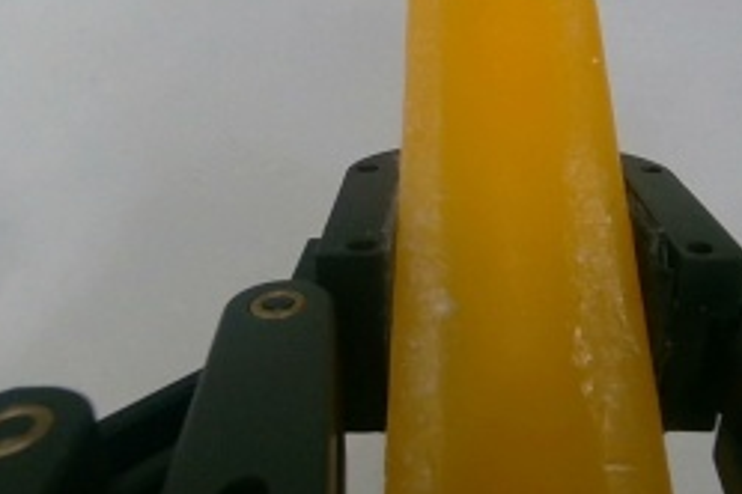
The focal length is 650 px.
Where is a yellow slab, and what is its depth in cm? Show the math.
Pixel: (517, 310)
Endpoints: (394, 260), (636, 260)
Apparent span = 636 - 394 = 242 px
Physical span ≈ 3.2 cm
Distance from the camera = focal length · physical span / apparent span = 650 · 3.2 / 242 = 8.6 cm
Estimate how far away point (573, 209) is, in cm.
8.8
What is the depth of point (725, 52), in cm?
21.1
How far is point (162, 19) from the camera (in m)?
0.205
